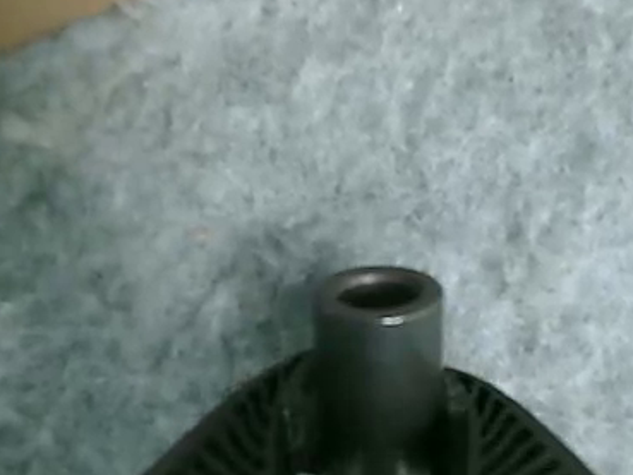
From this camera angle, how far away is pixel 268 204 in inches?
5.88

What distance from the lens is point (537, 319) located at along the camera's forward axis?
13.6 cm

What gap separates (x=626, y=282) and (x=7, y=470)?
0.12 m

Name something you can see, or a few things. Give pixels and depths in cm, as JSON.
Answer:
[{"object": "dark sleeve", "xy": [374, 383], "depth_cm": 11.0}]

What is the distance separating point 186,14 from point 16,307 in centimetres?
6.5

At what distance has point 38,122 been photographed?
161 millimetres

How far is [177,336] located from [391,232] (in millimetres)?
45

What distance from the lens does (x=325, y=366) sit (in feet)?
0.38

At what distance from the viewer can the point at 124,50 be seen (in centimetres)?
16.0

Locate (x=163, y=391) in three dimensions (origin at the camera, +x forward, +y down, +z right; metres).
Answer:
(0.149, 0.029, -0.028)

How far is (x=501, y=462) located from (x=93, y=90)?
107 millimetres

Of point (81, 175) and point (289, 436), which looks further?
point (81, 175)

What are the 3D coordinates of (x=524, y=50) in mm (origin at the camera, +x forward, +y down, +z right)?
(143, -36, 39)

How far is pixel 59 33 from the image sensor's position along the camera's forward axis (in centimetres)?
16.3

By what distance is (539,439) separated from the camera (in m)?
0.10

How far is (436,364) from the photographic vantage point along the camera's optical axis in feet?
0.37

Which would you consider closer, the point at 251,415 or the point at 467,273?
the point at 251,415
